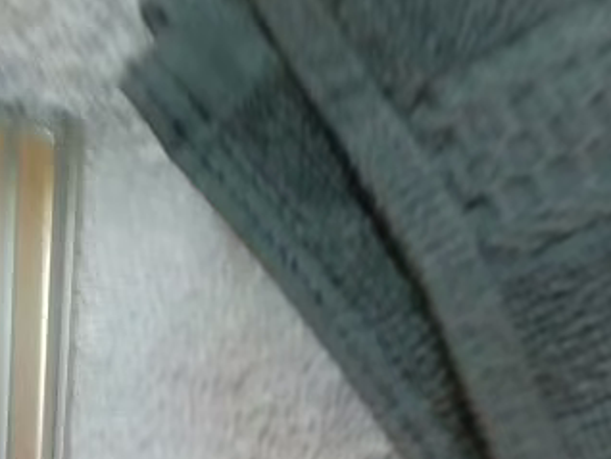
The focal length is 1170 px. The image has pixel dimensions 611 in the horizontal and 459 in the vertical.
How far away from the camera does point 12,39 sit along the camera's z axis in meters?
0.222

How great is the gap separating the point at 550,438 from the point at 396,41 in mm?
63

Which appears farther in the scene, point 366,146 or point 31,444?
point 31,444

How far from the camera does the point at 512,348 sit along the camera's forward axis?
0.172 meters

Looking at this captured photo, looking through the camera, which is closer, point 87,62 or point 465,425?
point 465,425

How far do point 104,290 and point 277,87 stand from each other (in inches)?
3.30

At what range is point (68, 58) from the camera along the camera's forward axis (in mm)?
222

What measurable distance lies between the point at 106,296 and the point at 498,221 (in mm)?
97

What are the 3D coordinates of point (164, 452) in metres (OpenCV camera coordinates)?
(-0.030, 0.047, 0.246)

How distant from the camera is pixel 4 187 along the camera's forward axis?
0.227 metres

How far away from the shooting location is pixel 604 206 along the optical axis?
0.539ft

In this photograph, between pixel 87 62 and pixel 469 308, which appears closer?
pixel 469 308

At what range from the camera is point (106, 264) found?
9.19 inches

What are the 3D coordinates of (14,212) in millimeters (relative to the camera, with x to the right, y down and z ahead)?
(-57, -3, 228)

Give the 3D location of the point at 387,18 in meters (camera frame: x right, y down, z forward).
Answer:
(0.011, -0.029, 0.161)

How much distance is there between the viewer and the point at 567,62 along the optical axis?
0.525ft

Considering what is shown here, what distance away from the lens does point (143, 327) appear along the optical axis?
0.236m

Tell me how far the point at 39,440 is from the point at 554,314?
0.396 feet

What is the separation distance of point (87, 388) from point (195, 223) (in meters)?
0.044

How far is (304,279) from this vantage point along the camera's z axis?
0.570ft
